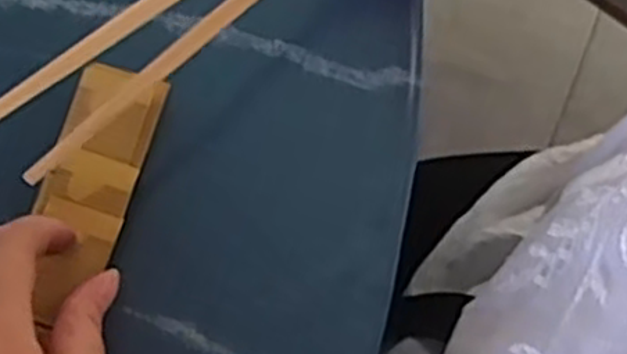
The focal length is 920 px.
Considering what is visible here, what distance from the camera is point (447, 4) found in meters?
1.251

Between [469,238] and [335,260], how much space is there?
0.149 meters

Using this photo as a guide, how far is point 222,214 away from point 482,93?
90.7 cm

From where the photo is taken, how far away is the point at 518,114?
122.9cm

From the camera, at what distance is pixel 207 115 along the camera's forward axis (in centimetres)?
37.9

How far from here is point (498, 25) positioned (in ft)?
4.116

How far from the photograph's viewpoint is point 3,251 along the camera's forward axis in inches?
11.52

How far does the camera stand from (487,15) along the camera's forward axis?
125.5cm

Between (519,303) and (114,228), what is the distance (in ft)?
0.495

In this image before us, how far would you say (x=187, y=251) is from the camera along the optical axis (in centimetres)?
36.5

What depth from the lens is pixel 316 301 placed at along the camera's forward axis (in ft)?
1.187

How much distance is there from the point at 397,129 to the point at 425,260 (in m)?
0.158

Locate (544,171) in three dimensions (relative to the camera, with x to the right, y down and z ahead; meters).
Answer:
(0.125, -0.004, 0.512)

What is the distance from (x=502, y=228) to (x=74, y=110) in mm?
240

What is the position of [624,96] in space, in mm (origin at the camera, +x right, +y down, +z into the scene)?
(415, -109, 1256)

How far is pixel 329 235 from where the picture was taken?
37.0 cm

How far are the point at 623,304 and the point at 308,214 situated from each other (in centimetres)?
12.9

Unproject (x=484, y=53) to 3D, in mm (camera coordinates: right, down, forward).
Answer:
(229, -167, 1247)
